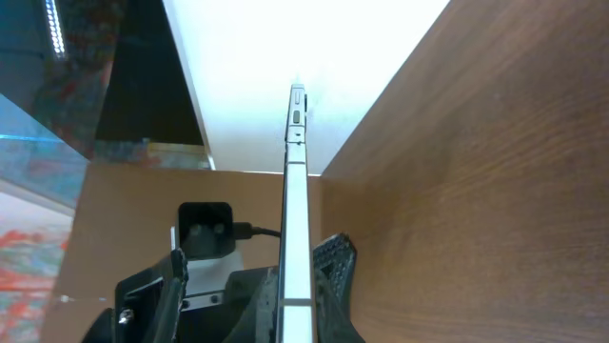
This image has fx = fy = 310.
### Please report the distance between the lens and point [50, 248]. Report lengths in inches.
65.5

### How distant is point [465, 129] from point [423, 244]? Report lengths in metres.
0.165

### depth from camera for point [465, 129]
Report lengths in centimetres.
35.5

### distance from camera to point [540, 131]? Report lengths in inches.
10.3

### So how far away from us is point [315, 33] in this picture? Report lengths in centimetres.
46.8

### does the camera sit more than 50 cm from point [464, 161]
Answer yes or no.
no

